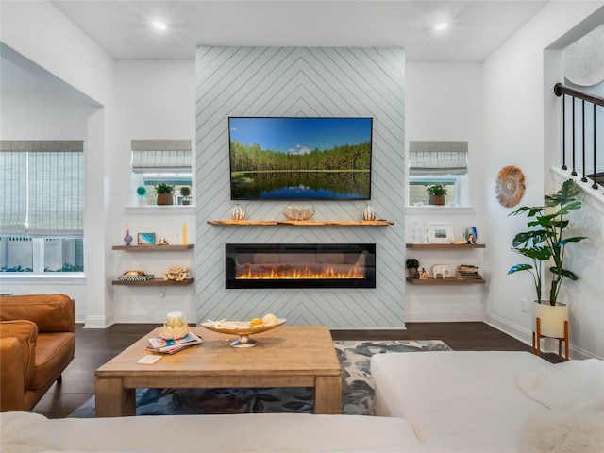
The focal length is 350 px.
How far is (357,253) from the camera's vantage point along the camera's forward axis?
393 cm

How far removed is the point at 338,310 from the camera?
3.90 m

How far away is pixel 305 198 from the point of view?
3.91 m

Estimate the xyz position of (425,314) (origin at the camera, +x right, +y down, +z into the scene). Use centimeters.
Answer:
(152, 109, 427)

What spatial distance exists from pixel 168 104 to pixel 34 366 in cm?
331

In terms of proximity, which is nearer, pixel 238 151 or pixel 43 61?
pixel 43 61

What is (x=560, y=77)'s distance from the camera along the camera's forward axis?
3299mm

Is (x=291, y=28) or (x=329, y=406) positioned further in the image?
(x=291, y=28)

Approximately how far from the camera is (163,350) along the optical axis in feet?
6.57

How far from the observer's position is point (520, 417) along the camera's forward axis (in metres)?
1.29

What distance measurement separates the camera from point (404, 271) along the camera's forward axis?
394 centimetres

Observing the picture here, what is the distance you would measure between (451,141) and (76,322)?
203 inches

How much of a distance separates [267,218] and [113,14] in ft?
8.21

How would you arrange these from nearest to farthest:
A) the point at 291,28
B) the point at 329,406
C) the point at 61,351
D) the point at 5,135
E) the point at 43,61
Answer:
the point at 329,406
the point at 61,351
the point at 43,61
the point at 291,28
the point at 5,135

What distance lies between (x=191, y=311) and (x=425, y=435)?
3513mm

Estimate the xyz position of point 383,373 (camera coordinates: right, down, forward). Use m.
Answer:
(0.42, 0.76, 1.79)

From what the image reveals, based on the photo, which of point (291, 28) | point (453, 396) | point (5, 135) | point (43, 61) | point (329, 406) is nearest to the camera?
point (453, 396)

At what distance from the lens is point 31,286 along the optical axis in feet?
14.5

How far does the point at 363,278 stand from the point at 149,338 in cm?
237

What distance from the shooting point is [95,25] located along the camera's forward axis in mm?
3504

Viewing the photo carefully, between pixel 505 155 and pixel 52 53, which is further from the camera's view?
pixel 505 155

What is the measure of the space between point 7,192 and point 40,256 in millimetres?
901

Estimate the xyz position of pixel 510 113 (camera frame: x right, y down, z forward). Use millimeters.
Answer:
(2262, -1226, 3756)
